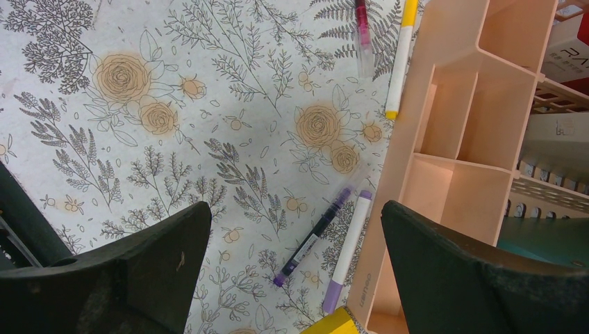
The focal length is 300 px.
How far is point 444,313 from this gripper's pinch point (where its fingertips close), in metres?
0.080

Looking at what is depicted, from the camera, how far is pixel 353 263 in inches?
11.78

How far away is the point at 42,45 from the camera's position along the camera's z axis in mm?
230

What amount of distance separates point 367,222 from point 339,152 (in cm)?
7.5

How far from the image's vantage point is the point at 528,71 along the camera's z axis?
0.233 m

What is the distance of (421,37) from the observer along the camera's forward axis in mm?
296

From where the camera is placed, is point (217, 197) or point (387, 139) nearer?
point (217, 197)

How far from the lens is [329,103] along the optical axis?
28.8 centimetres

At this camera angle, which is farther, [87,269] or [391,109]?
[391,109]

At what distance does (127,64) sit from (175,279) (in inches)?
8.27

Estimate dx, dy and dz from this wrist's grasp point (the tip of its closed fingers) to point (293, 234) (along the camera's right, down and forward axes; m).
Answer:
(-0.003, 0.042, 0.136)

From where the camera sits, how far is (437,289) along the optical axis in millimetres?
91

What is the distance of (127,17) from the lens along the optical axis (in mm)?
243

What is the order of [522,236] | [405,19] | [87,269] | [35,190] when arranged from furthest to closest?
1. [405,19]
2. [522,236]
3. [35,190]
4. [87,269]

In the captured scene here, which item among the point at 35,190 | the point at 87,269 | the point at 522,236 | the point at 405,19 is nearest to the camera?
the point at 87,269

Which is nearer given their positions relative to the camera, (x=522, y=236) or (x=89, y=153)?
(x=89, y=153)

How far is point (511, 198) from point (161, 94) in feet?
1.249

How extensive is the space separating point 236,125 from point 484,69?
21.2 cm

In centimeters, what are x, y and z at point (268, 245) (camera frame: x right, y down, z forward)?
(-2.7, 7.0, 28.0)

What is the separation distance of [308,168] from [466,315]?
21.6cm

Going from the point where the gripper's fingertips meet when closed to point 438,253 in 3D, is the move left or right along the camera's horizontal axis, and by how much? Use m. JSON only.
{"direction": "right", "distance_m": 0.043}

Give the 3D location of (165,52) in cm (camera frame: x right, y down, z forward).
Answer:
(-11.1, -9.9, 25.1)

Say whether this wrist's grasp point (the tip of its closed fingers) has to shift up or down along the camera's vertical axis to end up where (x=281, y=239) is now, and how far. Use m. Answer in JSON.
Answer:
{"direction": "down", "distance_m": 0.047}

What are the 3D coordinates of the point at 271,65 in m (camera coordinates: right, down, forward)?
(-0.024, -0.095, 0.273)

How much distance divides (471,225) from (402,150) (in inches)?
3.40

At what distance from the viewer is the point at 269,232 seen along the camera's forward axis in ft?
0.917

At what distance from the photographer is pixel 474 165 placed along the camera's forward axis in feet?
0.794
